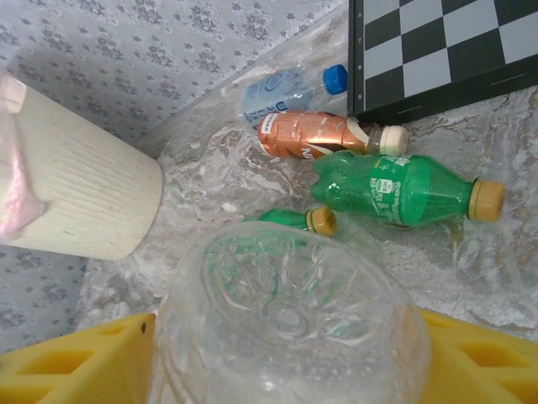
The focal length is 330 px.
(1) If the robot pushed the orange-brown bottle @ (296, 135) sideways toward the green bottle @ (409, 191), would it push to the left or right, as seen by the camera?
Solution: right
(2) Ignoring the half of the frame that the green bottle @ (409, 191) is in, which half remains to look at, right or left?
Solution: left
